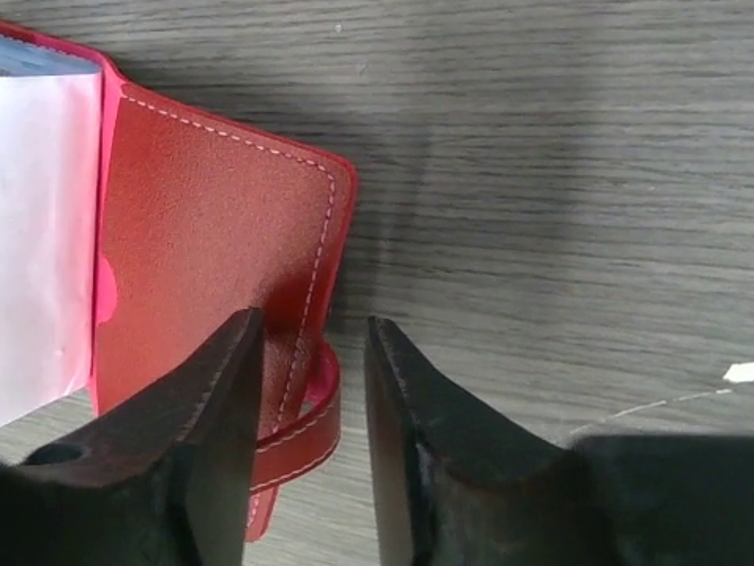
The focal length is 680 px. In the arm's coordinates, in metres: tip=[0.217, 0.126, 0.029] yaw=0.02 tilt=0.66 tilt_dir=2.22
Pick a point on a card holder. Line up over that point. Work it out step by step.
Card holder: at (226, 201)
Where the gripper would land: (310, 325)
Offset right in the image ≈ -0.021 m
Offset up in the image ≈ 0.025 m
Image right, in the arm's axes = (cos(yaw), sin(yaw)) = (cos(0.02), sin(0.02)) = (1.000, 0.020)
Image up, in the arm's axes = (-sin(yaw), cos(yaw)) = (-0.020, 1.000)
Move = offset right · image right + offset up · image up = -0.021 · (1.000, 0.020) + 0.025 · (-0.020, 1.000) = (-0.022, 0.025) m
New position = tip + move = (0.217, 0.126) + (-0.022, 0.025) = (0.195, 0.151) m
Length of the move = √((-0.022)² + 0.025²) = 0.033 m
Lined up already (within 0.02 m)? 0.033 ≥ 0.02, so no
